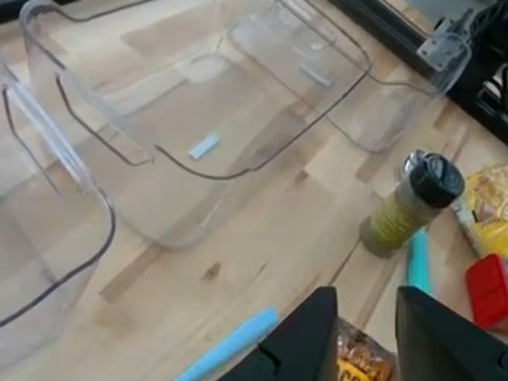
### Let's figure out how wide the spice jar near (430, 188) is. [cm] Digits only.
4.0

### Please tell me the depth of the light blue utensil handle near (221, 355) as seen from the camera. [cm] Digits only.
32.4

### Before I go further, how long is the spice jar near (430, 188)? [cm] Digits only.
11.3

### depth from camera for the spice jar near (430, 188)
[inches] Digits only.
15.1

